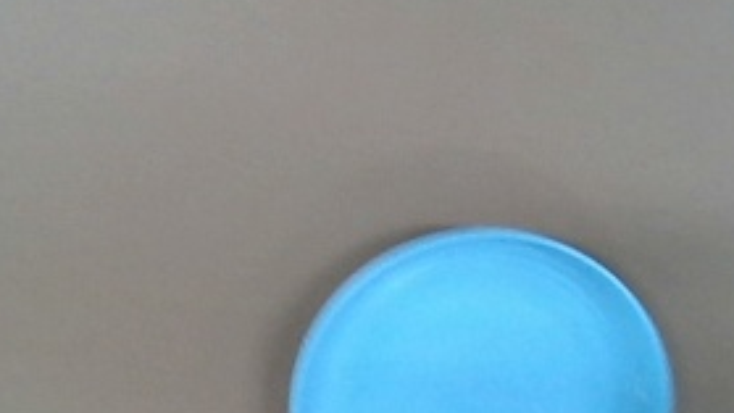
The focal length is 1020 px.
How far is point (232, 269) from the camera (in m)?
0.543
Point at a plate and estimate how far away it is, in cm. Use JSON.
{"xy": [482, 385], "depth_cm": 55.1}
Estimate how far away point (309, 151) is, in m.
0.527
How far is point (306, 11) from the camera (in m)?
0.512
